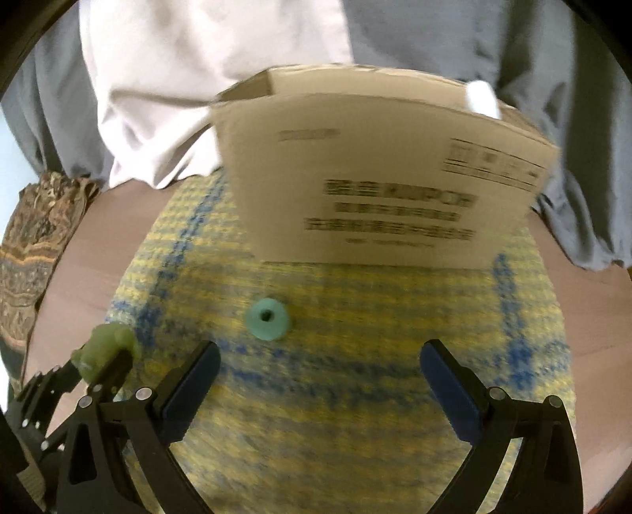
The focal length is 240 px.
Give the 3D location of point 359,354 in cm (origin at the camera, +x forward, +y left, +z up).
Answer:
(17.5, -3.0, -6.2)

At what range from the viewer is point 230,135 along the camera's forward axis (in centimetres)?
11.7

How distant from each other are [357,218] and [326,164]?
49 mm

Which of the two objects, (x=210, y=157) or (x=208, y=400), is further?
(x=210, y=157)

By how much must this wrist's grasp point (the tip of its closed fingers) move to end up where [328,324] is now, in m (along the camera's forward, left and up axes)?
(0.062, -0.006, -0.005)

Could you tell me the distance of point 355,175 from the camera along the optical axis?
13.7 centimetres

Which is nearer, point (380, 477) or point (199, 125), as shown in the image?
point (380, 477)

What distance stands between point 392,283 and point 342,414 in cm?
11.8

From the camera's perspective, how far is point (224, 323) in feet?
0.64

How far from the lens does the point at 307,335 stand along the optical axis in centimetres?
18.6

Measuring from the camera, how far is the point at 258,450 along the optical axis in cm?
13.5

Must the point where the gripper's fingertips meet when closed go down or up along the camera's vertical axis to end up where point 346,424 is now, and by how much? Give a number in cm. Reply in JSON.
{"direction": "down", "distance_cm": 7.0}

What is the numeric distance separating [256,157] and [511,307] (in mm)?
255

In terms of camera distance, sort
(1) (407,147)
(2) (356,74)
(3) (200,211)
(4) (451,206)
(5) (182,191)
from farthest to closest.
(5) (182,191)
(3) (200,211)
(2) (356,74)
(4) (451,206)
(1) (407,147)

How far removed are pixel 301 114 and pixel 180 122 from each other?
0.31 metres

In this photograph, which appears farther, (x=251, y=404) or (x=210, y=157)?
(x=210, y=157)

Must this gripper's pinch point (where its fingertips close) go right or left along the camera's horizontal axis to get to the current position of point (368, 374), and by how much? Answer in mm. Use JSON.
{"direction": "right", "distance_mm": 35}

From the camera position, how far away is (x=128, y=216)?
1.005ft

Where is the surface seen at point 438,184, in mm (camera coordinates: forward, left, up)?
(134, -75, 55)

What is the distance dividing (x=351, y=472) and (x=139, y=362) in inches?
8.03

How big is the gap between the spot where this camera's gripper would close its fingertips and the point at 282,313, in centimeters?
6.2

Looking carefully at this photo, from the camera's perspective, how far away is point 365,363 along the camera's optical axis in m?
0.17

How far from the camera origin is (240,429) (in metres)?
0.14

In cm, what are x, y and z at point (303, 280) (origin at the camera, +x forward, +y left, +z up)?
(21.5, 1.4, -0.7)

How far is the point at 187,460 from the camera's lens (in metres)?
0.12

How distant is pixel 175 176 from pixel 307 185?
0.31 meters

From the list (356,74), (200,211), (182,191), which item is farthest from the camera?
(182,191)
